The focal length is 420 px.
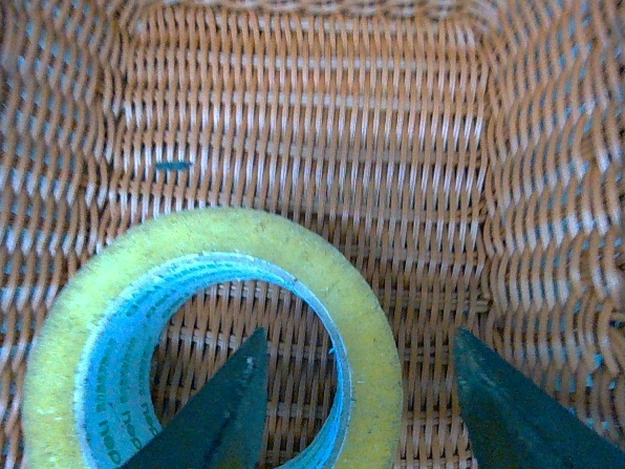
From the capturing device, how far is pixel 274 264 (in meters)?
0.12

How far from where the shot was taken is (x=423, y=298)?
17.2 cm

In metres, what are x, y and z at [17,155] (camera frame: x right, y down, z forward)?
(-0.109, -0.029, 0.155)

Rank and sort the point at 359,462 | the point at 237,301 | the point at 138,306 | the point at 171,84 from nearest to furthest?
the point at 359,462, the point at 138,306, the point at 237,301, the point at 171,84

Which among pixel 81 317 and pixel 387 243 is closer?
pixel 81 317

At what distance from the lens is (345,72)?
0.642 feet

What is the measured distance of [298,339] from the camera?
169mm

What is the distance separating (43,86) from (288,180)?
102 mm

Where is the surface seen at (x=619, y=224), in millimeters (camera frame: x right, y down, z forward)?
(96, -3, 128)

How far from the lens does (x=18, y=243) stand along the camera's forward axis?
0.15 m

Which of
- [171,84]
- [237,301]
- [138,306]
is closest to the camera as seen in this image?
[138,306]

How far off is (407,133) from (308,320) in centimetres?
9.3

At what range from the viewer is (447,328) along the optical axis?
169 mm

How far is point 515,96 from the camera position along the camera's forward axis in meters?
0.18

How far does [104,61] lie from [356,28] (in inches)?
4.54

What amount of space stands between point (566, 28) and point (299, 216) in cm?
12.6

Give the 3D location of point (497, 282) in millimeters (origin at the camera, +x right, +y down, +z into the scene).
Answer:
(74, 19, 165)

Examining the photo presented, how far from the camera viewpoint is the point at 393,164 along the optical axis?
18.5 cm

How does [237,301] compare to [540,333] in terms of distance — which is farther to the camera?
[237,301]

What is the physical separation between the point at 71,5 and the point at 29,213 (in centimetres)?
8.9

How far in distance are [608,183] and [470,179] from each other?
5.8cm

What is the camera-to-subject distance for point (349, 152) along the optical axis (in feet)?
0.61

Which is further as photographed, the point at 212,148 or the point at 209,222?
the point at 212,148
